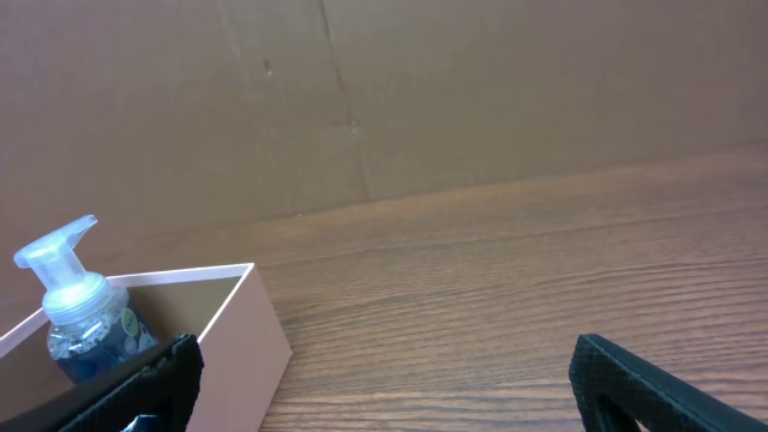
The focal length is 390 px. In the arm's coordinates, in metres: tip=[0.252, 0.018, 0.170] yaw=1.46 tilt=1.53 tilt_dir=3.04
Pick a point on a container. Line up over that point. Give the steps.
Container: pixel (258, 330)
Spot straight below the gripper: below the image
Gap right in the image ≈ -0.128 m
Gap up in the image ≈ 0.168 m
Image right, in the arm's axes = (cos(yaw), sin(yaw)) = (cos(1.46), sin(1.46)) = (0.111, 0.994)
Image up, in the arm's axes = (-sin(yaw), cos(yaw)) = (-0.994, 0.111)
Move = gap right × image right + gap up × image up = -0.128 × (0.111, 0.994) + 0.168 × (-0.994, 0.111) = (-0.181, -0.109) m
Target = tip + move = (0.252, 0.018) + (-0.181, -0.109) = (0.071, -0.091) m
Distance to move = √((-0.181)² + (-0.109)²) = 0.211 m
Lined up before moving (within 0.02 m)? 0.211 ≥ 0.02, so no
